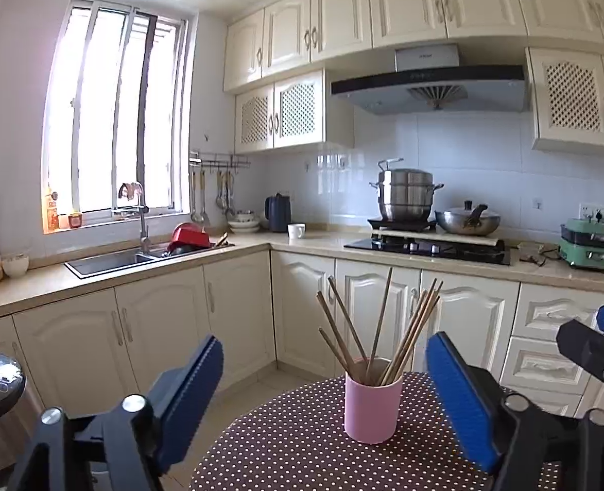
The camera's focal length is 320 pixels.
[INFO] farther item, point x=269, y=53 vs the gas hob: point x=269, y=53
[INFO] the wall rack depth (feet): 7
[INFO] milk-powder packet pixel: no milk-powder packet visible
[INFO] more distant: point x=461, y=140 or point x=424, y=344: point x=461, y=140
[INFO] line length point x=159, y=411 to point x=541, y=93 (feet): 5
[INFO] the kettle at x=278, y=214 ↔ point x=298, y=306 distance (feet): 2
